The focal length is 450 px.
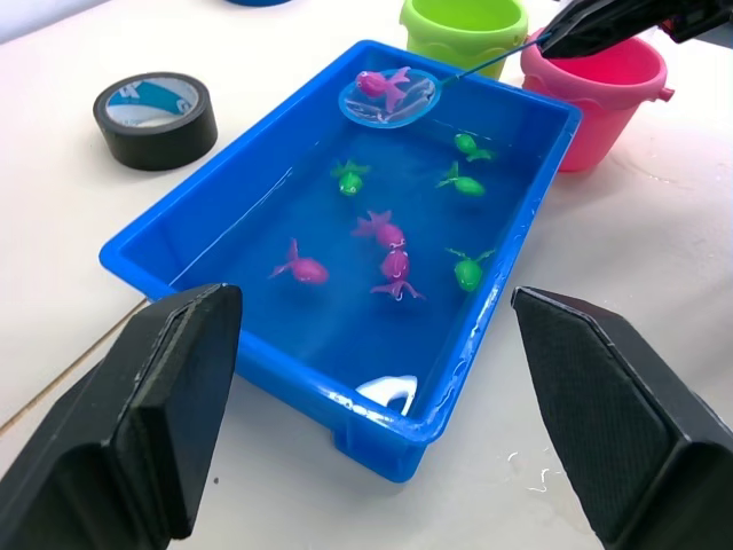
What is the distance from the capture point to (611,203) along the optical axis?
15.74 inches

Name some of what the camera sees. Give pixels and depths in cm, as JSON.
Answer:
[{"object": "round pink plastic bucket", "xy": [594, 86], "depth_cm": 34.2}]

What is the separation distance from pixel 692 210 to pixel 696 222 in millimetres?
16

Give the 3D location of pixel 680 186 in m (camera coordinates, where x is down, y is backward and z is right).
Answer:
(-0.080, -0.423, 0.305)

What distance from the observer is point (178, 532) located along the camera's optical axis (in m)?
0.066

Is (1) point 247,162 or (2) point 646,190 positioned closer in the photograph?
(1) point 247,162

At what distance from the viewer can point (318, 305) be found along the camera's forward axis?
284 millimetres

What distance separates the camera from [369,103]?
33.0 cm

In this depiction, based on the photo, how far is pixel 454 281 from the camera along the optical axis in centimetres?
29.9

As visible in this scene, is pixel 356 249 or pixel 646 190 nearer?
pixel 356 249

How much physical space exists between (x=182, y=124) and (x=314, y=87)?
114 mm

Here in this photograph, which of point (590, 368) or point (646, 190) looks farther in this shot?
point (646, 190)

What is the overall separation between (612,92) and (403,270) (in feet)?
0.724

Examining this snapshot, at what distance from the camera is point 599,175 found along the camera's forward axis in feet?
1.382

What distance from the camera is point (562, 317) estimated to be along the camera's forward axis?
78 millimetres

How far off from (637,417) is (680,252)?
0.387 m

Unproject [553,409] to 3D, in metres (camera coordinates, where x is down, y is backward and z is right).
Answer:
(0.025, -0.082, 0.035)

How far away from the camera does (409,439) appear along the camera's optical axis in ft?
0.595
